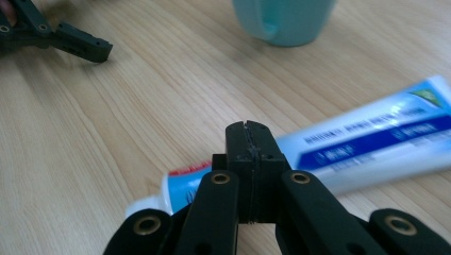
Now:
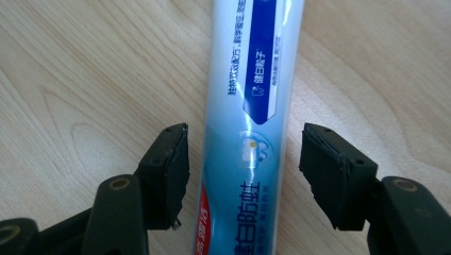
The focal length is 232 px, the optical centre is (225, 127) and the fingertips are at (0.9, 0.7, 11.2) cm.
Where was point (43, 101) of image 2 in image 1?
[146, 193]
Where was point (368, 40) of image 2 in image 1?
out of view
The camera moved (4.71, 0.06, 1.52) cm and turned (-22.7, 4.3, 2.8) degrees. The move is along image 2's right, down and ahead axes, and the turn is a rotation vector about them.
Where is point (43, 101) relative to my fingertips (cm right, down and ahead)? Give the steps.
In image 1: (146, 193)
Lens distortion: small
Without the rotation = (146, 193) rotated by (22.7, -4.3, -2.8) degrees = (130, 104)
Parallax in x = 130 - 43 = 87 px
Pixels from centre = 130 - 225 = -95 px
Depth = (focal length × move right - pixels from centre × move ahead) / parallax = (232 × 4.71 - (-95) × 1.52) / 87 = (1092.72 - (-144.4)) / 87 = 1237.12 / 87 = 14.2 cm
Right of the camera = (x - centre x) × depth / focal length = (43 - 225) × 14.2 / 232 = -11.1 cm
Down from the camera = (y - centre y) × depth / focal length = (101 - 127) × 14.2 / 232 = -1.6 cm
From the fingertips = (right, down, depth) - fingertips = (-11.1, -1.6, 14.2) - (0.9, 0.7, 11.2) = (-12.0, -2.3, 3.0) cm
Between the fingers? no
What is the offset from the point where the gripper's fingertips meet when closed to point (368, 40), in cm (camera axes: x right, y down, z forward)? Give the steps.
In image 1: out of view, so can't triangulate
Depth ≈ 12.7 cm
Right of the camera = (x - centre x) × depth / focal length = (368 - 225) × 12.7 / 232 = 7.8 cm
Down from the camera = (y - centre y) × depth / focal length = (40 - 127) × 12.7 / 232 = -4.8 cm
From the fingertips = (right, down, depth) - fingertips = (7.8, -4.8, 12.7) - (0.9, 0.7, 11.2) = (6.9, -5.5, 1.5) cm
Between the fingers? no
